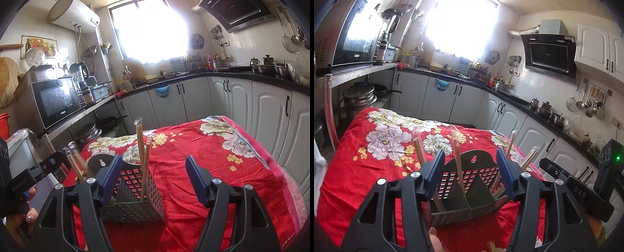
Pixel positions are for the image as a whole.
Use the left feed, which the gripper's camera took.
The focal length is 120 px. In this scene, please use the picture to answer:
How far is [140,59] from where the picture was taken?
5.937ft

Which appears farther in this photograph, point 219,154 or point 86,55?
point 86,55

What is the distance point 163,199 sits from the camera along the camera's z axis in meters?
0.250

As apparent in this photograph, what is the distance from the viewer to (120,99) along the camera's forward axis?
1513 millimetres

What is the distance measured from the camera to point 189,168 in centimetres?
10.4

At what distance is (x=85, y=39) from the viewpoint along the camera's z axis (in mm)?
1294

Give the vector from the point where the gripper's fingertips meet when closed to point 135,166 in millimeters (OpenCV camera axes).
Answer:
(-36, 38, 87)

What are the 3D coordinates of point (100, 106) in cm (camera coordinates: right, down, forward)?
(-75.3, -28.8, 153.8)

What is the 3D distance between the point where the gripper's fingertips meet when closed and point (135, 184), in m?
0.141

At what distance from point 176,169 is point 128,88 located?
5.415 feet

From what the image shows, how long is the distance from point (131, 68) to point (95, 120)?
1.067m

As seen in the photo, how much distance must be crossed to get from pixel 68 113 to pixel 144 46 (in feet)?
5.959

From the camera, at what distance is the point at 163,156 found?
1.307ft

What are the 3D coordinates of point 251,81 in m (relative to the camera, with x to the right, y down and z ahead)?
(0.758, -0.358, 0.642)

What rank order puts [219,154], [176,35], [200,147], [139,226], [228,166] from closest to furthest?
[139,226]
[228,166]
[219,154]
[200,147]
[176,35]

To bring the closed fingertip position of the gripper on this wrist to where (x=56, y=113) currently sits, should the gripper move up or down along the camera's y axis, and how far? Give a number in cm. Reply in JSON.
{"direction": "up", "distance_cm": 11.3}

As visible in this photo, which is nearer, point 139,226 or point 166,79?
point 139,226

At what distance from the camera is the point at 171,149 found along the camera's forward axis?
16.45 inches

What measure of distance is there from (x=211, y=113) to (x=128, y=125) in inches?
48.48

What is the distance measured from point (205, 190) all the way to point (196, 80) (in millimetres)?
1595

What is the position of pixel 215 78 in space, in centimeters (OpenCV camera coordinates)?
(74.8, -60.2, 122.9)

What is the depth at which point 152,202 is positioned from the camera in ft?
0.521

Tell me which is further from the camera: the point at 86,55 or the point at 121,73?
the point at 121,73

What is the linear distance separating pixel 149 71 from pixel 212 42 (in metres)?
1.330

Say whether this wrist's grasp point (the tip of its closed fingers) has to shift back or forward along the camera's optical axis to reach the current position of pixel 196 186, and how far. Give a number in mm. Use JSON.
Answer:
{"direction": "back", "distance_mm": 48}

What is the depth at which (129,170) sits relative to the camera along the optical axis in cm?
22.5

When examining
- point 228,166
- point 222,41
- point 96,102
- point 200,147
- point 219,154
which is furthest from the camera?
point 222,41
